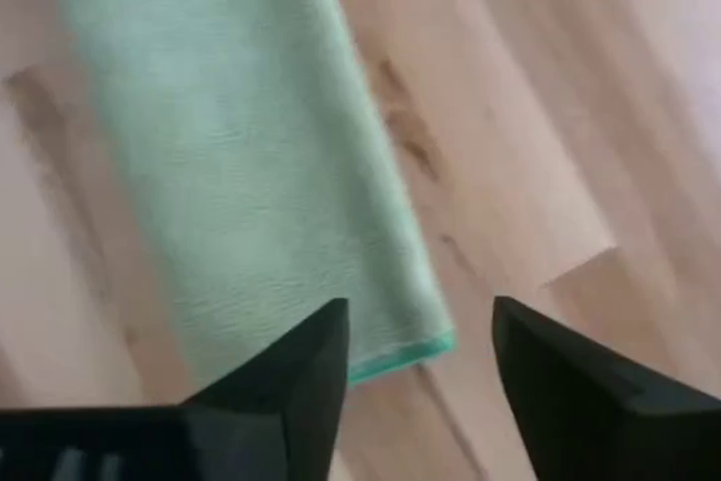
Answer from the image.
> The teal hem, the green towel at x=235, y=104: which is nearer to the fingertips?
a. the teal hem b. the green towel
a
